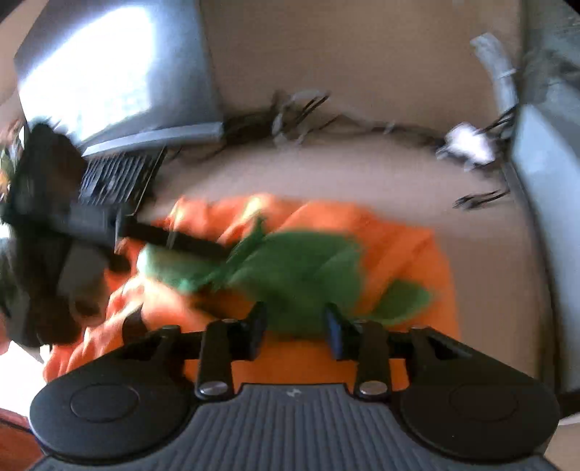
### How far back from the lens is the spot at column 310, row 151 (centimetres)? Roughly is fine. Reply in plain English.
From where the picture was taken, the spot at column 310, row 151 is about 39 cm away.

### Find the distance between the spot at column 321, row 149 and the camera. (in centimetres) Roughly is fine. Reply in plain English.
The spot at column 321, row 149 is at a depth of 39 cm.

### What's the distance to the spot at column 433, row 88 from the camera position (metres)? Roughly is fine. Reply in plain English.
The spot at column 433, row 88 appears at a camera distance of 0.33 m.

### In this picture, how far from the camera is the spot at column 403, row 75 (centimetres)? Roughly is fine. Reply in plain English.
The z-distance from the camera to the spot at column 403, row 75 is 33 cm.

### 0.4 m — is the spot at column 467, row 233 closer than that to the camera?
yes

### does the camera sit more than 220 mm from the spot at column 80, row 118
yes

